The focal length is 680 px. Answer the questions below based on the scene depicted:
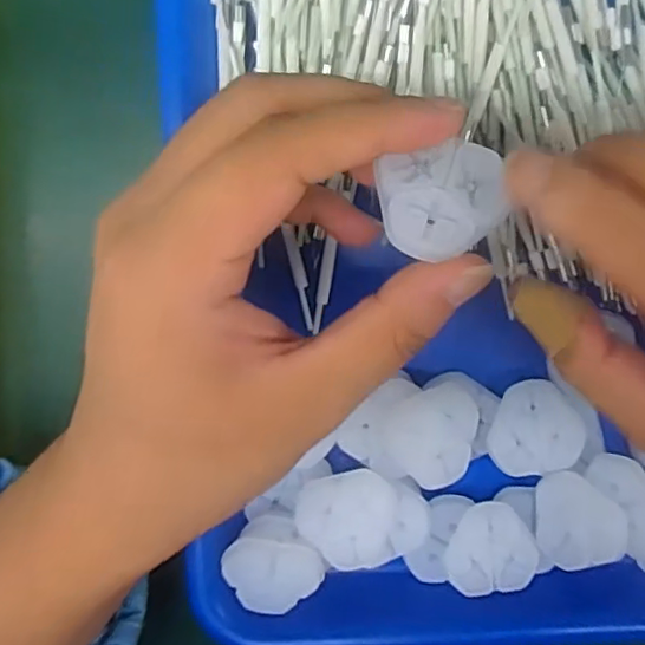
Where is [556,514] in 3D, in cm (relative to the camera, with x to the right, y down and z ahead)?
(9.4, 7.3, 26.7)

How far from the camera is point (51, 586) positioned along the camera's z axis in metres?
0.23

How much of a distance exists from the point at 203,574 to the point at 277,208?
17.4 centimetres

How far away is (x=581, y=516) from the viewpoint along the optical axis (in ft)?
0.86

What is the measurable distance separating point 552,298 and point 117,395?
0.12 meters

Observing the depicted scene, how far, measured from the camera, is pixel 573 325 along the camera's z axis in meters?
0.18

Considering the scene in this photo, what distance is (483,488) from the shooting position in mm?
288

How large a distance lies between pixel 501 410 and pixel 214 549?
0.12 m

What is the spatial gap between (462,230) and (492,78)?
96mm

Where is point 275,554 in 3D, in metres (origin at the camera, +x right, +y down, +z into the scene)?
(-0.013, 0.085, 0.281)

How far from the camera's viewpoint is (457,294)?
0.577ft

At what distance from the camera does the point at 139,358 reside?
0.602 feet

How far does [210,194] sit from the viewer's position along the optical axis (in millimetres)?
164

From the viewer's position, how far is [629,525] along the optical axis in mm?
255

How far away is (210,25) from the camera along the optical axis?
0.820 feet

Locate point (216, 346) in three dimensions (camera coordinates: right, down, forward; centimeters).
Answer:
(-2.4, 0.4, 18.0)

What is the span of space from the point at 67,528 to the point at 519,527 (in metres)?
0.16
